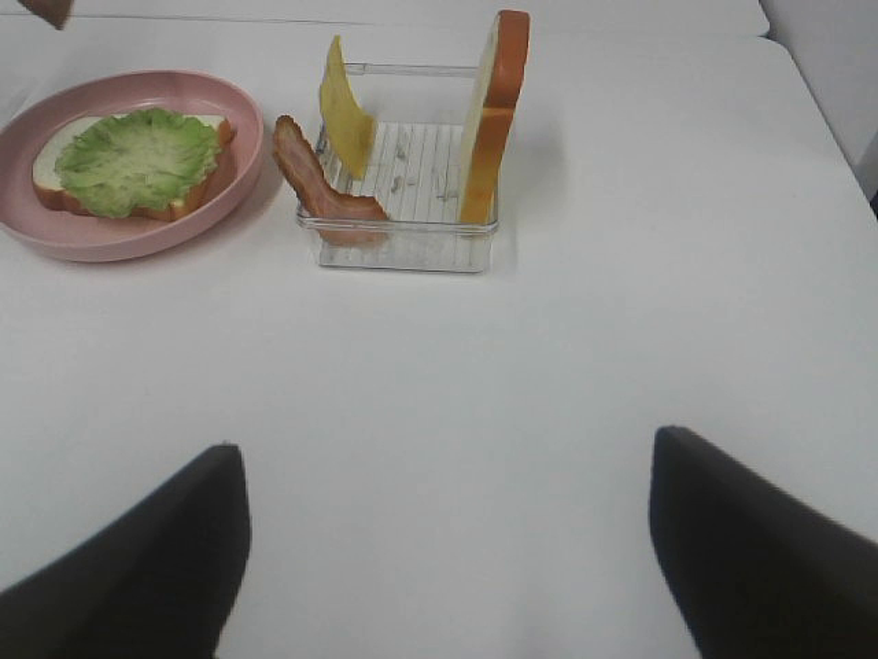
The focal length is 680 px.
What distance is the bacon at pixel (294, 154) from the robot's fingertips? Roughly is fine.
about 353 millimeters
